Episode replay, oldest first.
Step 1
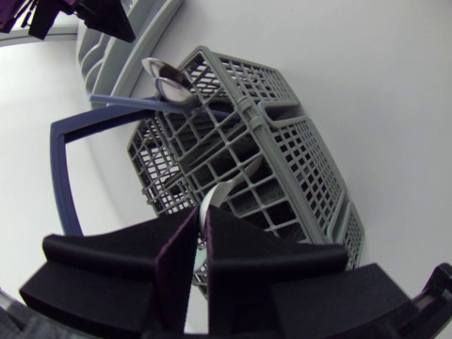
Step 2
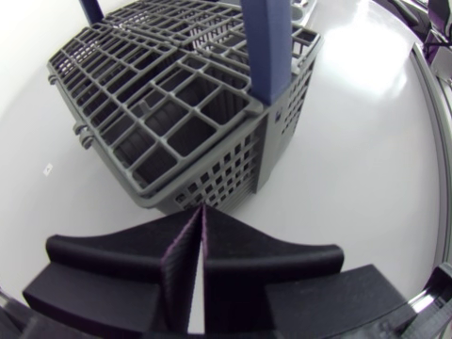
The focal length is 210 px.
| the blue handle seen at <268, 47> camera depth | 3 in |
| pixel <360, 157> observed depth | 8 in |
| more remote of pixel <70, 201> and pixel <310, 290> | Pixel <70, 201> |
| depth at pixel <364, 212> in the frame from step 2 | 7 in |
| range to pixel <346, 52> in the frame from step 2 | 11 in |
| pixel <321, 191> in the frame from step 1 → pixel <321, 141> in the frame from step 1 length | 3 in |
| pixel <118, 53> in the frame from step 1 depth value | 13 in |
